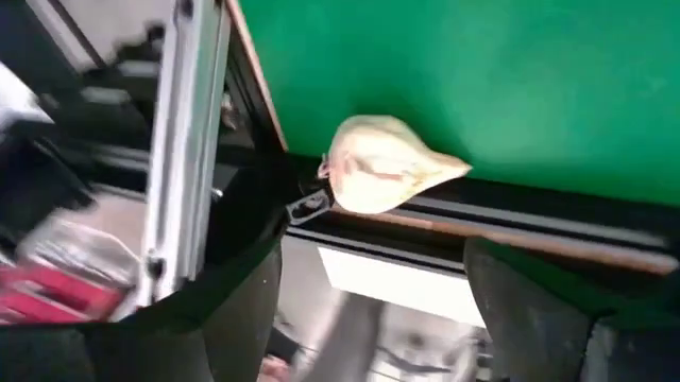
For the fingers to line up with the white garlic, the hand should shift 0.3 inches to the right.
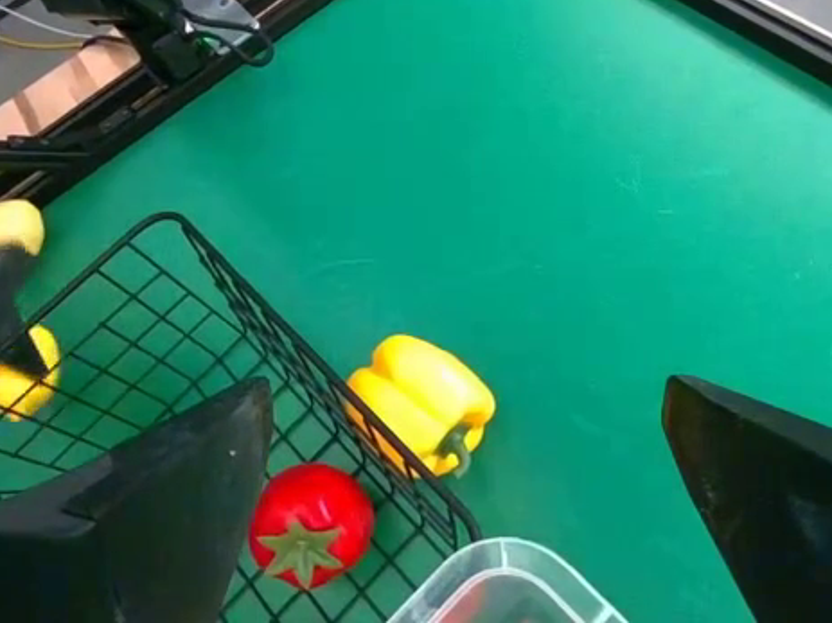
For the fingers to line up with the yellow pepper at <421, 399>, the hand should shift 0.5 inches to the left.
